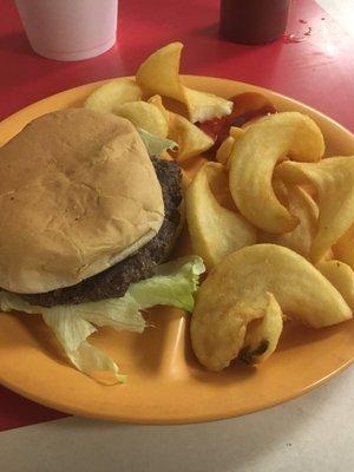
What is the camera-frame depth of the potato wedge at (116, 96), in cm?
41.0
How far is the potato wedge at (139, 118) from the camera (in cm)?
37.3
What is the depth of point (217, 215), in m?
0.317
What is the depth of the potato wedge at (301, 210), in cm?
32.4
